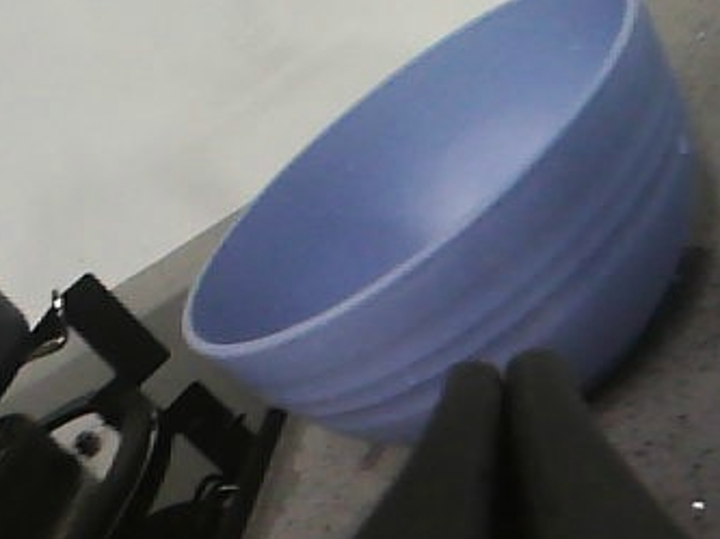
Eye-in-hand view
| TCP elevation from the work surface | 8.8 cm |
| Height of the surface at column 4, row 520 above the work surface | 3.0 cm |
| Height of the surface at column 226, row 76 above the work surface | 6.8 cm |
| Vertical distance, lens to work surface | 15.2 cm |
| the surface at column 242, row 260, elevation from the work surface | 6.4 cm |
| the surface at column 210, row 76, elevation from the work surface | 7.4 cm |
